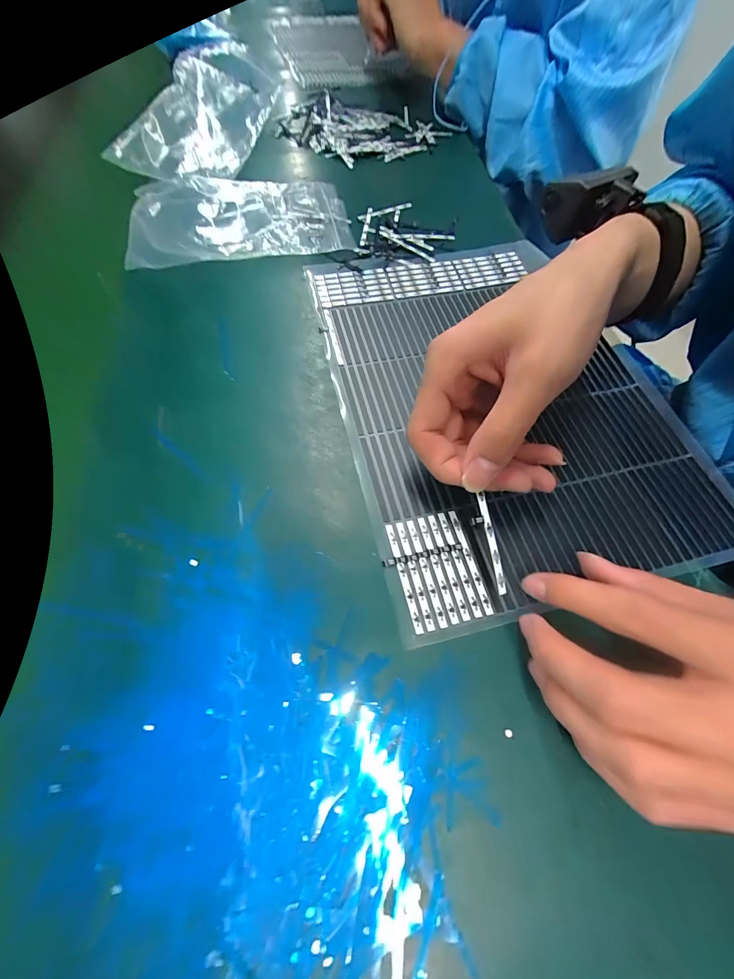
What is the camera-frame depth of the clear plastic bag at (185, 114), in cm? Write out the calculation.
Opposite edges: (245, 45), (144, 177)
Physical size across the view ≈ 17.8 cm
Apparent size = √((245 − 144)² + (177 − 45)²) = 166 px
Focal length ≈ 350 px
Distance = focal length × physical size ÷ apparent size = 350 × 17.8 ÷ 166 = 37.5 cm
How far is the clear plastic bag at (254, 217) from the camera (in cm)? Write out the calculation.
Opposite edges: (129, 227), (344, 207)
Physical size across the view ≈ 19.9 cm
Apparent size = √((344 − 129)² + (227 − 207)²) = 216 px
Distance = focal length × physical size ÷ apparent size = 350 × 19.9 ÷ 216 = 32.2 cm
